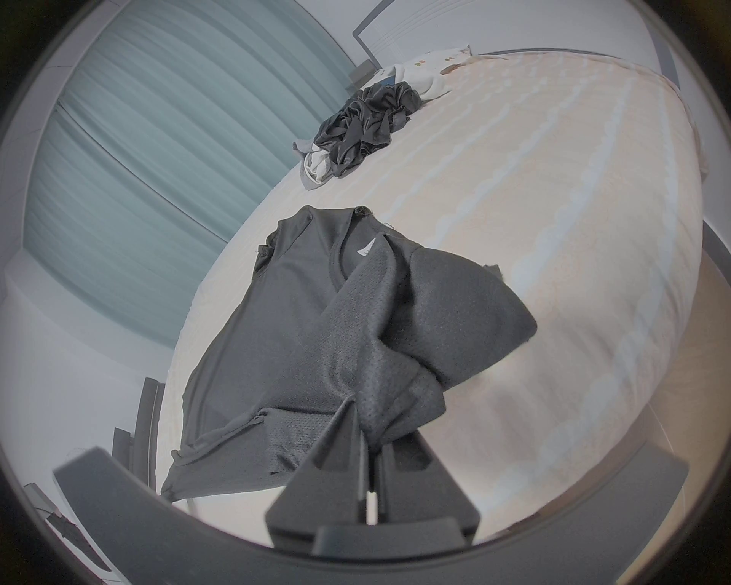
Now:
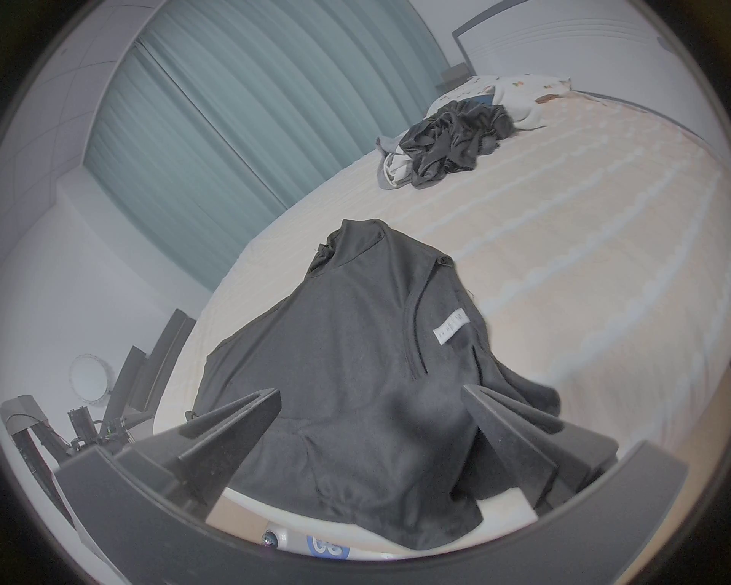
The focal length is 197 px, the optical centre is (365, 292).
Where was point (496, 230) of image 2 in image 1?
[418, 182]
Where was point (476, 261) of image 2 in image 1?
[405, 213]
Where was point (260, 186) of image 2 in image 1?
[196, 227]
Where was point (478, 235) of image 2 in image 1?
[403, 193]
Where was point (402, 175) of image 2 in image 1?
[324, 171]
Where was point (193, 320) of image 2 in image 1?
[163, 384]
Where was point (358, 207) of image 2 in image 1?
[290, 213]
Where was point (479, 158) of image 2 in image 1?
[392, 134]
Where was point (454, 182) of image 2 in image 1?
[372, 160]
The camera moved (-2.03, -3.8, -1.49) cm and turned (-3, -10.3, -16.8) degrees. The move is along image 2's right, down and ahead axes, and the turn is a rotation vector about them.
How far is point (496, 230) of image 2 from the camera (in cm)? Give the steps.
In image 1: (418, 182)
Lens distortion: too large to triangulate
Estimated depth ≈ 20.2 cm
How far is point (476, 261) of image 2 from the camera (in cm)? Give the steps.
In image 1: (405, 213)
Lens distortion: too large to triangulate
Estimated depth ≈ 19.5 cm
